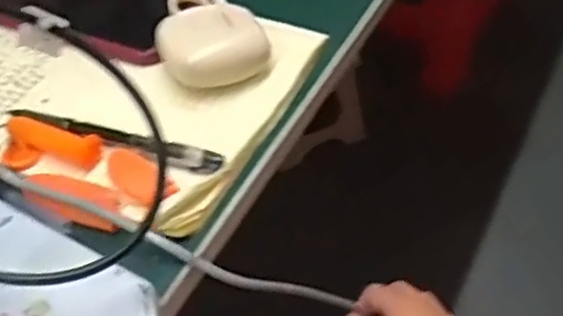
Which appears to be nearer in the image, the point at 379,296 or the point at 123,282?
the point at 123,282

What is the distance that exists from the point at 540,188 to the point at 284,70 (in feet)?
3.40

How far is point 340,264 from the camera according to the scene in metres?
1.26

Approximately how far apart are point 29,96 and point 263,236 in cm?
91.4

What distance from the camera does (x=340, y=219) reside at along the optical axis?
50.17 inches

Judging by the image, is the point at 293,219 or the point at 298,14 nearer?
the point at 298,14

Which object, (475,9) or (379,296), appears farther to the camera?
(475,9)

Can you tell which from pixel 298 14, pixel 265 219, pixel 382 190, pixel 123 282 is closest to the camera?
pixel 123 282

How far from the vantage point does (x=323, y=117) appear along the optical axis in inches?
51.59

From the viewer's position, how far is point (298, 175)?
1332mm

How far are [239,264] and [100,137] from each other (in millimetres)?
921

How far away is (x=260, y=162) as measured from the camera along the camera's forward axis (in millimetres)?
418

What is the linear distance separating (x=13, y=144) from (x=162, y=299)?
5.34 inches

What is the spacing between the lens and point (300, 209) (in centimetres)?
131.5

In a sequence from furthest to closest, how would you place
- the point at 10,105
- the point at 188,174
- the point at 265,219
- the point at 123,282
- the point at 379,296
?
the point at 265,219 → the point at 379,296 → the point at 10,105 → the point at 188,174 → the point at 123,282

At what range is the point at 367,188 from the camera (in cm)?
124.3

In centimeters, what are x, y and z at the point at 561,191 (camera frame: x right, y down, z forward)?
(52.2, 6.2, 132.9)

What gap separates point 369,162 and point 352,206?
8.5cm

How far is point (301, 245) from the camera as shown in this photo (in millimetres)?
1306

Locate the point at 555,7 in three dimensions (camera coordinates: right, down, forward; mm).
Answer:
(745, -410, 1947)

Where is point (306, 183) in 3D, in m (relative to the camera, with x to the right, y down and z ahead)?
(0.046, 0.046, 1.315)

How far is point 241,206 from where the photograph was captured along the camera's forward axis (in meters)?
0.41

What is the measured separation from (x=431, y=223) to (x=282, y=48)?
750 millimetres
